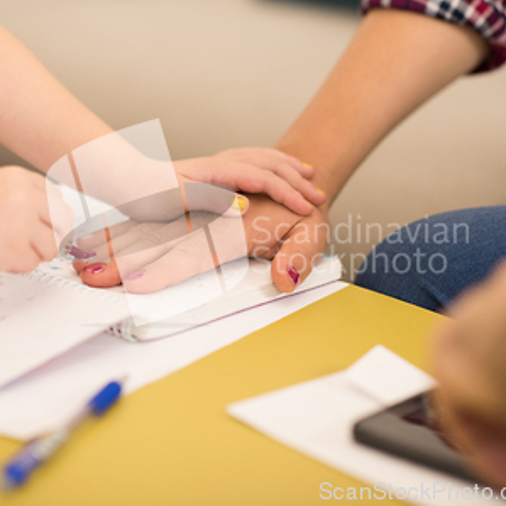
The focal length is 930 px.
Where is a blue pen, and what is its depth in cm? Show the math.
Position in the image: (55, 439)
Opposite edges: (0, 484), (121, 385)
Size in pixels = √((121 - 0)² + (484 - 385)²) = 156 px
True size ≈ 9.9 cm
Distance from the camera = focal length · true size / size in pixels = 930 · 9.9 / 156 = 59.0 cm
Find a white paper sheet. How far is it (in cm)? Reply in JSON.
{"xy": [109, 364], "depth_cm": 70.2}
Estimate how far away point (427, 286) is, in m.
0.888
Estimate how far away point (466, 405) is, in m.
0.496
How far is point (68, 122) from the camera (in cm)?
90.8
